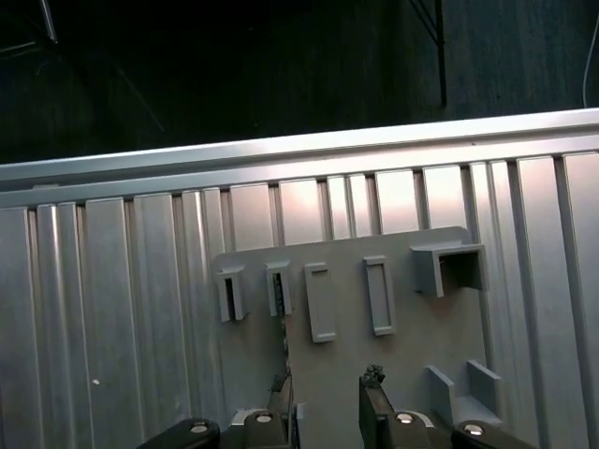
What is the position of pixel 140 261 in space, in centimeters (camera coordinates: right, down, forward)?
(-12.7, 2.6, 29.9)

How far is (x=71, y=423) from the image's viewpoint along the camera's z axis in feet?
0.96

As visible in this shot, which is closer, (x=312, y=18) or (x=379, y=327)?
(x=379, y=327)

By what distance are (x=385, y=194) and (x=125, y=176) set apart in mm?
213

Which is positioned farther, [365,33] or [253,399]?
[365,33]

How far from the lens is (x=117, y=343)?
296 mm

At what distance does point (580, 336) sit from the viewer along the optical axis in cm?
30.3

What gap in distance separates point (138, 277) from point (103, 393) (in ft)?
0.32

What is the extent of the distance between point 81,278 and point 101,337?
0.165 feet

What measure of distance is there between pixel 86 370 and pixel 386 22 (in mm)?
1199

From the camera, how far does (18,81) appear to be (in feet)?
3.65

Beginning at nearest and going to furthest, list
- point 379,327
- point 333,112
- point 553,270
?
point 379,327
point 553,270
point 333,112

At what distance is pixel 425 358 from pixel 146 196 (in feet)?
0.85

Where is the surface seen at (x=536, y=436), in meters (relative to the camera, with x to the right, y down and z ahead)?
(0.195, 0.169, 0.299)

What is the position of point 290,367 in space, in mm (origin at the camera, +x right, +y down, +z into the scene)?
(-6, 108, 291)

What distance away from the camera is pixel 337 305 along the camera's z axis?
292 millimetres

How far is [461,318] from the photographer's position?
295mm

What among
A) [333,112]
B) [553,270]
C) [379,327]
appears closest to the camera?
[379,327]

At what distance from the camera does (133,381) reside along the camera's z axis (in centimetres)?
29.5

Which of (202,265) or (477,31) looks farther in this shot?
(477,31)

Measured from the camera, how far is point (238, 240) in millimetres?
300

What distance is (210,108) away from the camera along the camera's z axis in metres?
1.10

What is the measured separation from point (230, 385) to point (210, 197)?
0.15 meters
